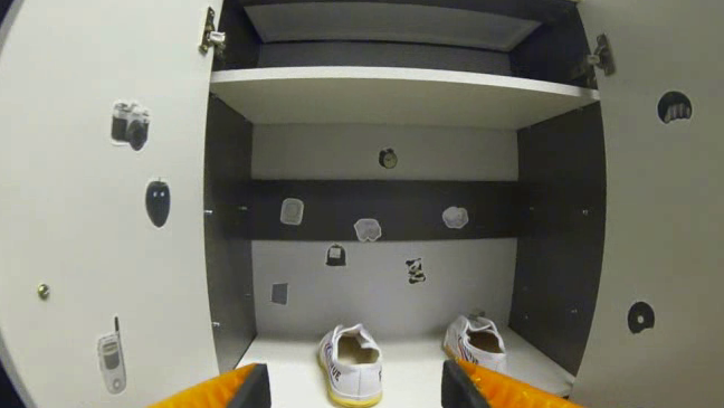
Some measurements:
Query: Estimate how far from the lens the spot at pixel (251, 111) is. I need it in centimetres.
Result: 49.9 cm or so.
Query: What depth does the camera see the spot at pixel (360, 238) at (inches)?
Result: 24.2 in.
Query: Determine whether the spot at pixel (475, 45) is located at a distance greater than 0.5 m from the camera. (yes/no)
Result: Yes
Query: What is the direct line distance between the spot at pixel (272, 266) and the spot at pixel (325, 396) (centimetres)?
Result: Roughly 28.0 cm.
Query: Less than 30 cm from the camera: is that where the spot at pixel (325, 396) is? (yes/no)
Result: No
